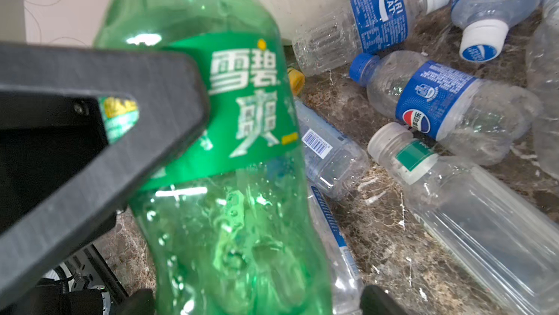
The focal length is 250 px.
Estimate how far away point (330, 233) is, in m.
0.240
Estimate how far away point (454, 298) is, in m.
0.219
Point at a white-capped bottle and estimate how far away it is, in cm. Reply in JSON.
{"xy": [534, 267], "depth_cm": 15.8}
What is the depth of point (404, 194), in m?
0.233
